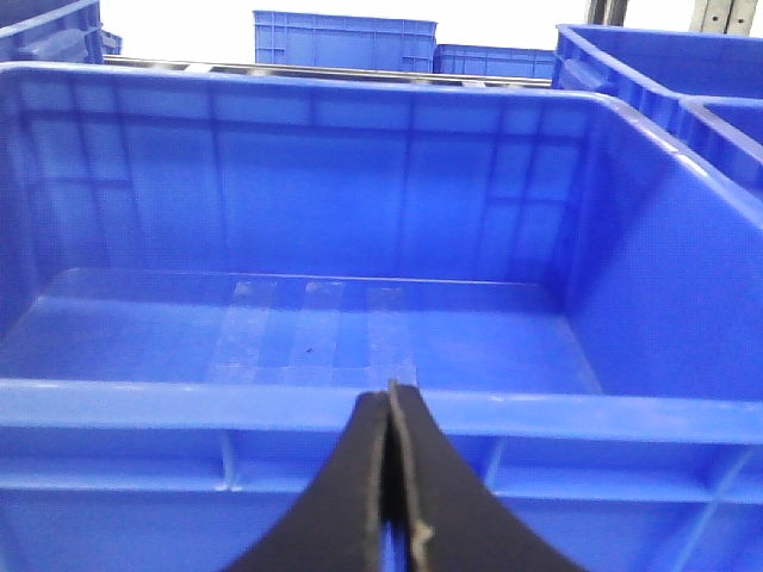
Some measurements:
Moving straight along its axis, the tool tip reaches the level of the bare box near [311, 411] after 1.4 cm.
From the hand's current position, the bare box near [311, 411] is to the left.
